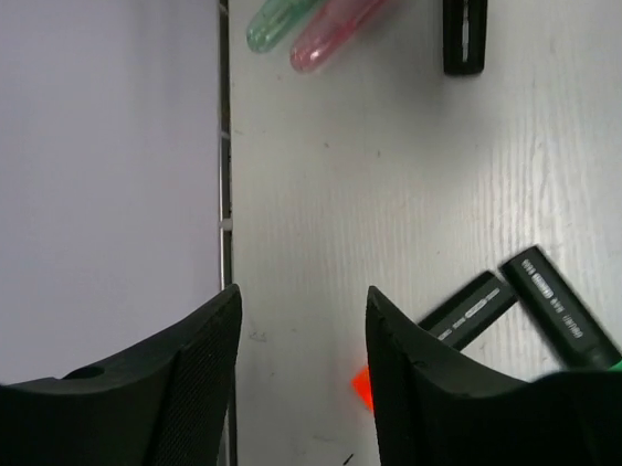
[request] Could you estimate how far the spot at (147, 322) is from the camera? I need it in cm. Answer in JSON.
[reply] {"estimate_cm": 30}
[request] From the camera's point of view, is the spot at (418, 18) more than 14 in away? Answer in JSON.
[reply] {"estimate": false}
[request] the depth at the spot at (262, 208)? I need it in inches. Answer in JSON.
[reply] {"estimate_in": 11}
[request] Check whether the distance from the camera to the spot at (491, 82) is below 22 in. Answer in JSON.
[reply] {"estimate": true}
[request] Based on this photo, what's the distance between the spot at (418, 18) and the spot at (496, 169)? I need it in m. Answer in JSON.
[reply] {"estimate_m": 0.11}
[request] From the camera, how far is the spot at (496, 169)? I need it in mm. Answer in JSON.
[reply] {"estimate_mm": 257}
